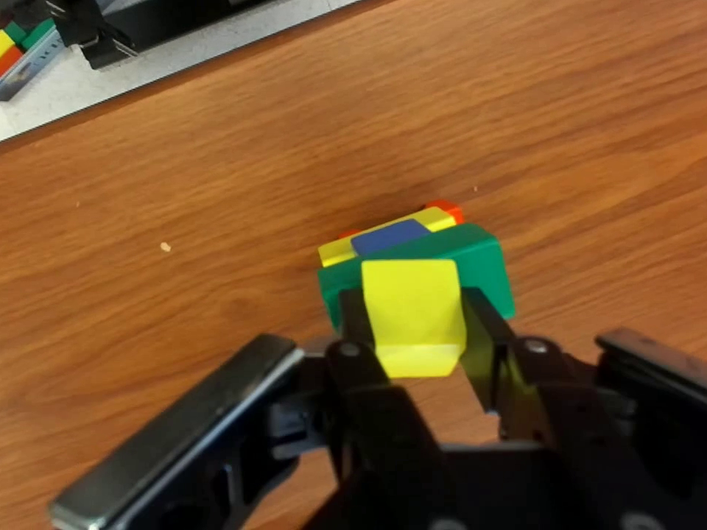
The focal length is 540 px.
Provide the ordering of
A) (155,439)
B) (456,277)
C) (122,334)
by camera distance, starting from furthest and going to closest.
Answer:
(122,334) > (456,277) > (155,439)

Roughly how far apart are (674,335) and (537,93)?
16.7cm

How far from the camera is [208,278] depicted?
0.930ft

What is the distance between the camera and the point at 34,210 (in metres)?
0.26

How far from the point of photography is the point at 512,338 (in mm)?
136

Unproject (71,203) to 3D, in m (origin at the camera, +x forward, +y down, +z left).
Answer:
(0.265, -0.031, 0.142)

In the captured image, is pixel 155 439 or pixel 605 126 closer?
pixel 155 439

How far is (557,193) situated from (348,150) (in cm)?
11.5

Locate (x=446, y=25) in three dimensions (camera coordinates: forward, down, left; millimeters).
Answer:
(265, -116, -45)

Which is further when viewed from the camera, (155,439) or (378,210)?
(378,210)

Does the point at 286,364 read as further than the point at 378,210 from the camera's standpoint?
No

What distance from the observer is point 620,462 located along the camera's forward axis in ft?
0.28

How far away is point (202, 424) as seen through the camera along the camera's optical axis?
97 mm

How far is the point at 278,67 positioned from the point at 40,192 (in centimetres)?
13.4

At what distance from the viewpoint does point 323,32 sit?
259 mm

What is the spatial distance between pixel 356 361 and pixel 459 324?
0.05 metres

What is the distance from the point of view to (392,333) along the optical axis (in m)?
0.15

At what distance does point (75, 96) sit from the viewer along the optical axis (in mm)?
907

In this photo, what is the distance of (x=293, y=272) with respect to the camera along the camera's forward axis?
28.8 cm

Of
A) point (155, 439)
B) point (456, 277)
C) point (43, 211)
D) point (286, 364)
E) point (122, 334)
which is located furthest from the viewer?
point (122, 334)

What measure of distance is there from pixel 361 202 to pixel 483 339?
15.1cm

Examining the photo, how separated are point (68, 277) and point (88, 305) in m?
0.02

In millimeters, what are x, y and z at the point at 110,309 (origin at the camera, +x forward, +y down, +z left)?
(281, 24, 129)
